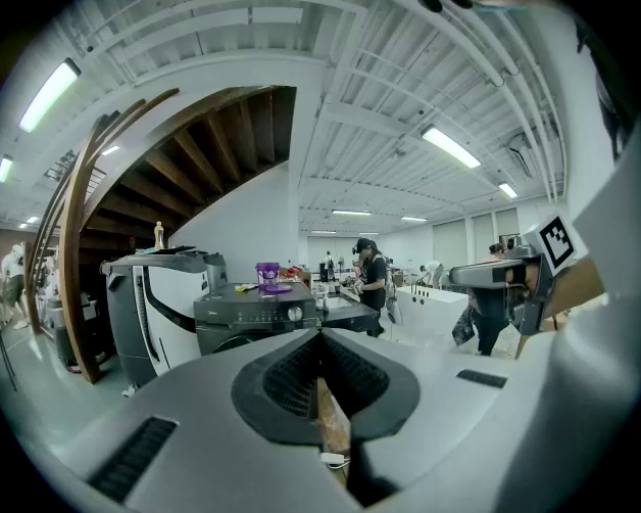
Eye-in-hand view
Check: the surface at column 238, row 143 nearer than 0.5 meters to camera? no
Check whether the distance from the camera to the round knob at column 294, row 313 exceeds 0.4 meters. yes
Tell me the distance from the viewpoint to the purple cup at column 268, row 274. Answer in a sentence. It's 0.98 meters away.
